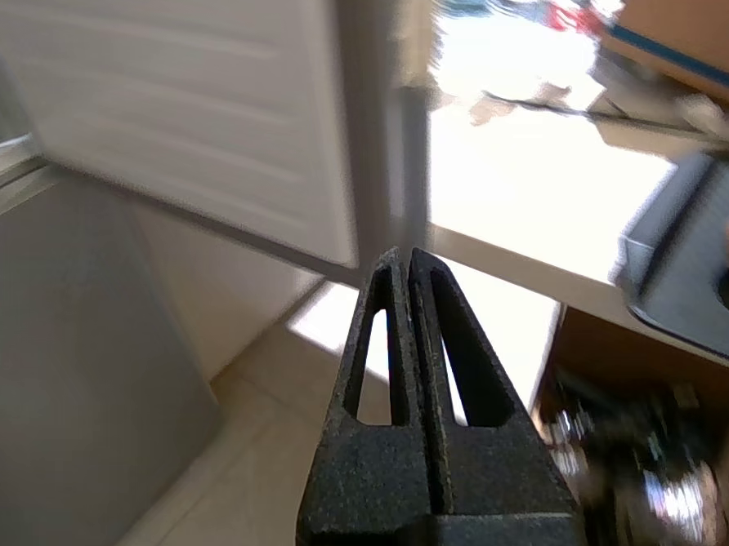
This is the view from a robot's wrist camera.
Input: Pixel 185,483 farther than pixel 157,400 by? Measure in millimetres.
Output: 163 millimeters
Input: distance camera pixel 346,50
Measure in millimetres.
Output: 359 millimeters
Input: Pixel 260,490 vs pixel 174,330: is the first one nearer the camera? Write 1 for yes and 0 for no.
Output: 0
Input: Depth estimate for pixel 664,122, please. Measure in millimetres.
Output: 626 millimeters
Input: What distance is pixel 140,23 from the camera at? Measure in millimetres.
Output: 428 millimeters
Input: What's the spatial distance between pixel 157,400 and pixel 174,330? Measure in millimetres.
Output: 150 millimeters
